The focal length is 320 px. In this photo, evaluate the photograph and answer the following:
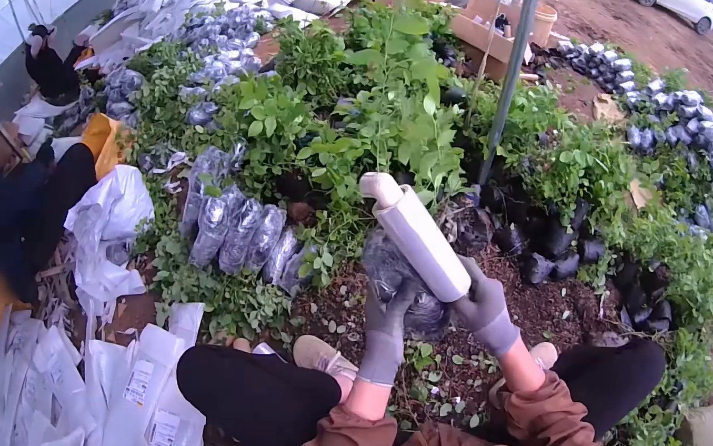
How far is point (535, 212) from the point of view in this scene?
35.40 inches

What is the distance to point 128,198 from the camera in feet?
3.05

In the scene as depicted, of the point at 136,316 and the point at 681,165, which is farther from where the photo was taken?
the point at 681,165

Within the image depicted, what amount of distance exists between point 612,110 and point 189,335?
224.2 cm

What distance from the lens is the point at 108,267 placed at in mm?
886

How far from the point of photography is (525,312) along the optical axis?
817 millimetres

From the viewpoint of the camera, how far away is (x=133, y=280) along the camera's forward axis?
2.806 ft

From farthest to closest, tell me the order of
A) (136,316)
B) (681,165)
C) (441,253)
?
(681,165) → (136,316) → (441,253)

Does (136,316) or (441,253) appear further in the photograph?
(136,316)

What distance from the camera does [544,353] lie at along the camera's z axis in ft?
2.38

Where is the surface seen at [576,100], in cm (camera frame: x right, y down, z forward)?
(127.0, -74.4, 147.8)

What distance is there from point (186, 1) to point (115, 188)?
1.51 meters

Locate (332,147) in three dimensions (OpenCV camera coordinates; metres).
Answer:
(-0.053, -0.161, 0.682)

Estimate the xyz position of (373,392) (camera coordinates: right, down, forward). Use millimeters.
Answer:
(17, 216, 375)

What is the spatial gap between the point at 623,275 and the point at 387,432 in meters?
1.03

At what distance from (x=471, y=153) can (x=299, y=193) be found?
0.56 meters

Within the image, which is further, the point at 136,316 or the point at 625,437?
the point at 136,316

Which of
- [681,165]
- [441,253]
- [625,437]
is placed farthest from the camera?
[681,165]

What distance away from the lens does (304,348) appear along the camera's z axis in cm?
76.6

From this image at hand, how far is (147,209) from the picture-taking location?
0.99m

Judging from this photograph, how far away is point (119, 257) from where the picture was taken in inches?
34.36

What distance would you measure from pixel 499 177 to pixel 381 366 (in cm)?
77.6

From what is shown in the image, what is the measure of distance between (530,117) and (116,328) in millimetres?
1418
